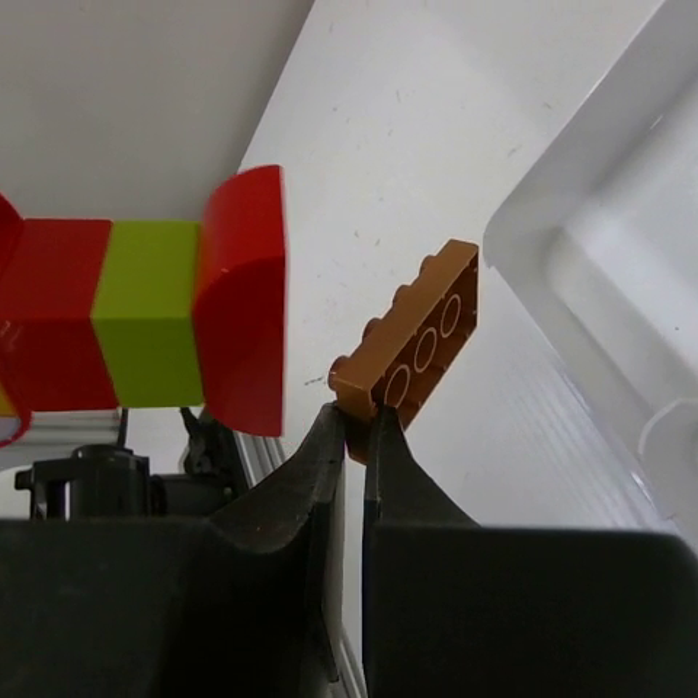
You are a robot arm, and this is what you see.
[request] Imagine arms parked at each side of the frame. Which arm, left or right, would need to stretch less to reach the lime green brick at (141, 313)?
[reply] left
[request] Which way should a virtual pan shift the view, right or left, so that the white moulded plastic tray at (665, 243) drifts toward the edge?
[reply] left
